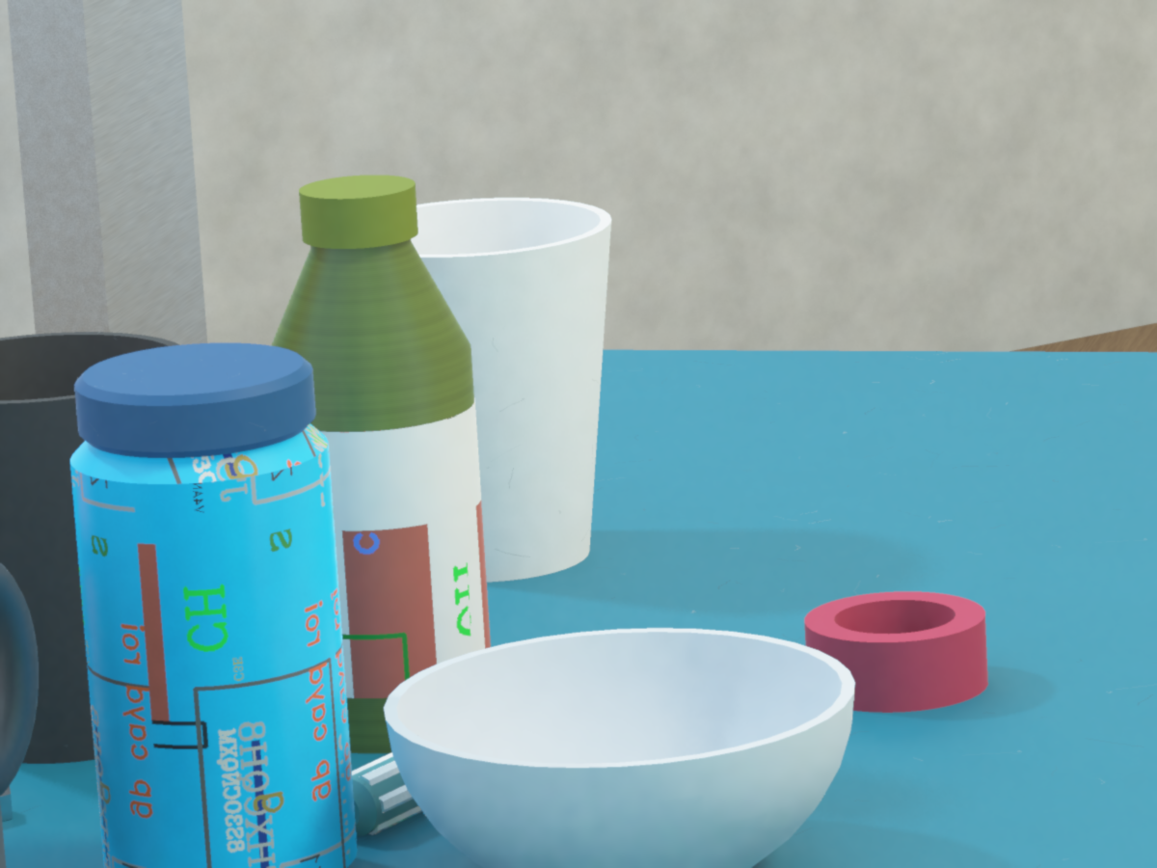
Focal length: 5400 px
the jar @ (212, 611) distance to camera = 125 centimetres
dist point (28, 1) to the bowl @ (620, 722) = 231 centimetres
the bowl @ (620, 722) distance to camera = 133 centimetres
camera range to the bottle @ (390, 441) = 137 centimetres
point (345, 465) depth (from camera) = 138 centimetres
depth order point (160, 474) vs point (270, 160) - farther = point (270, 160)
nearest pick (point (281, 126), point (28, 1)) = point (28, 1)
